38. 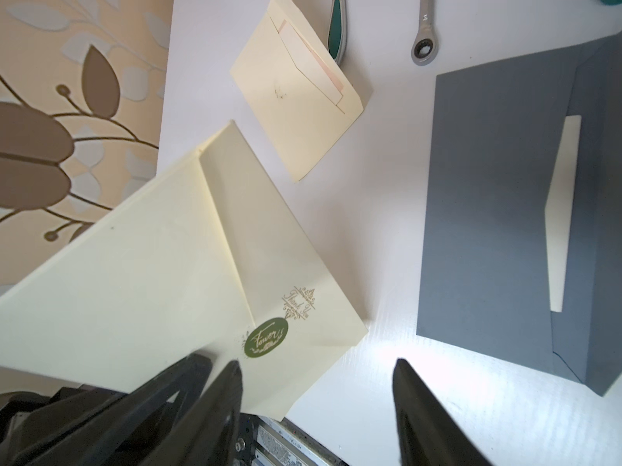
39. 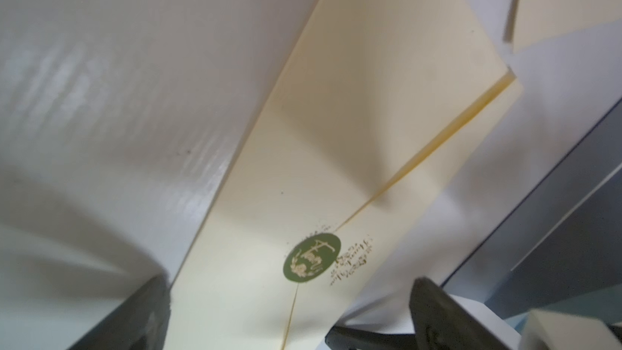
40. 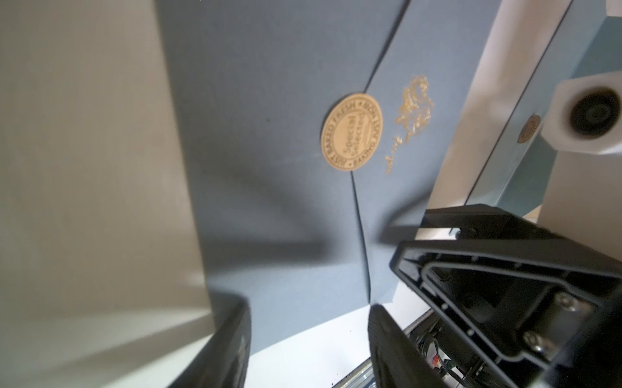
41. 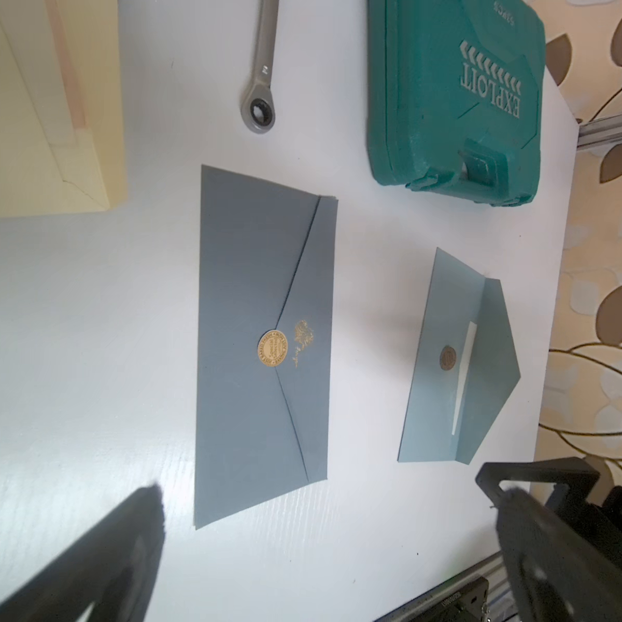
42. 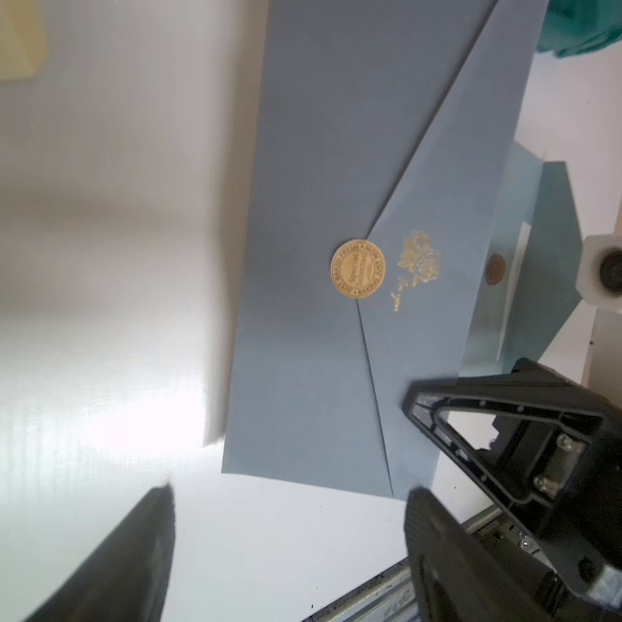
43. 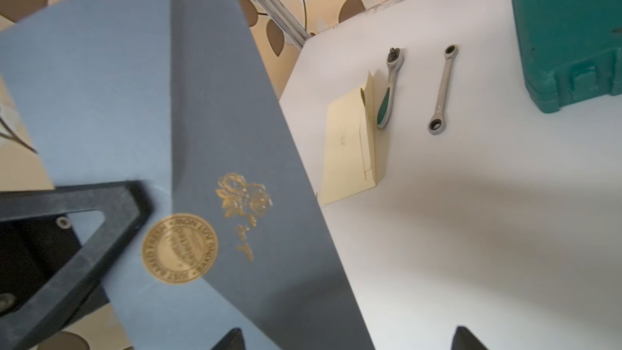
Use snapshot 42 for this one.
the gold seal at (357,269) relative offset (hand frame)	right by 1.2 inches, up by 1.2 inches and forward by 3.6 inches
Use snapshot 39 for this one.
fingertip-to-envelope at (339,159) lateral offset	right by 0.8 inches
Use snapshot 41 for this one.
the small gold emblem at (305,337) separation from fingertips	7.2 inches
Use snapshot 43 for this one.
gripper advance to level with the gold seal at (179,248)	1.0 inches
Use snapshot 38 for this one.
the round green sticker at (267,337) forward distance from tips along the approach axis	2.3 inches
